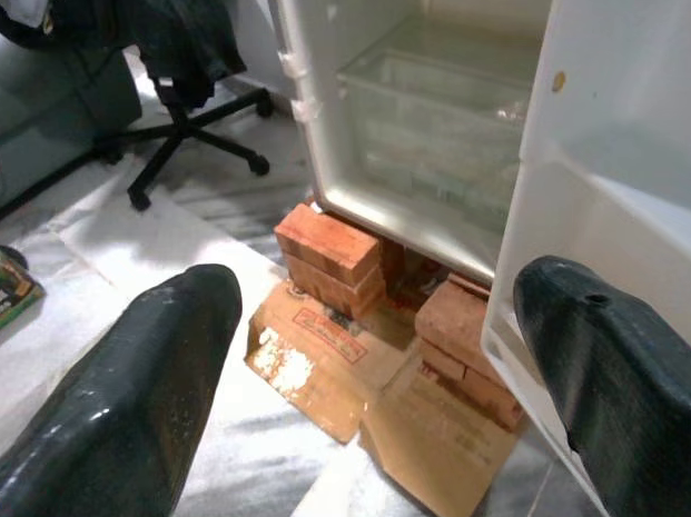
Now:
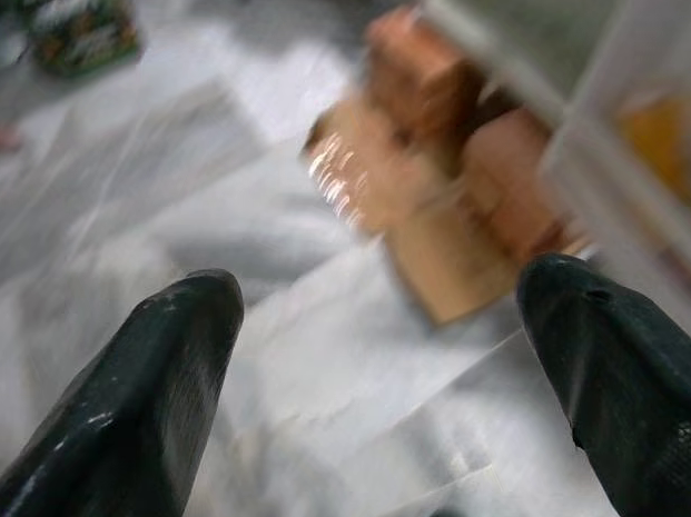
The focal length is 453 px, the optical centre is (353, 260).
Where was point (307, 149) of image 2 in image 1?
[250, 362]
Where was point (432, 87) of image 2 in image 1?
[359, 269]
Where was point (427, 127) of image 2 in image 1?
[362, 304]
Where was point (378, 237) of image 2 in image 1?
[354, 441]
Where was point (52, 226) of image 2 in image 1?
out of view
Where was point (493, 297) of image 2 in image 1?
[494, 469]
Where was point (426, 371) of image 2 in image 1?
out of view
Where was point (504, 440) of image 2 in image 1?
out of view
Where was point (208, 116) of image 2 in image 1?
hidden
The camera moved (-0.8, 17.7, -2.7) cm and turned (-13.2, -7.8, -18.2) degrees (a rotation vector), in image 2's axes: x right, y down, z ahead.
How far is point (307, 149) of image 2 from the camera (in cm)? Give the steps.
Match in image 1: (250, 362)
Lens distortion: small
Without the rotation = (250, 362) rotated by (13.2, 7.8, 18.2) degrees = (304, 230)
Parallax in y = 230 - 149 = 81 px
Pixels from centre = 230 - 260 = -30 px
Depth = (focal length * move down - pixels from centre * move ahead) / parallax = (453 * 17.7 - (-30) * (-2.7)) / 81 = (8018.1 - 81) / 81 = 7937.1 / 81 = 98.0 cm
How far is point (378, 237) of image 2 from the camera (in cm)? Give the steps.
Match in image 1: (354, 441)
Lens distortion: small
Without the rotation = (354, 441) rotated by (13.2, 7.8, 18.2) degrees = (376, 331)
Parallax in y = 331 - 237 = 94 px
Pixels from centre = 331 - 260 = 71 px
Depth = (focal length * move down - pixels from centre * move ahead) / parallax = (453 * 17.7 - 71 * (-2.7)) / 94 = (8018.1 - (-191.7)) / 94 = 8209.8 / 94 = 87.3 cm
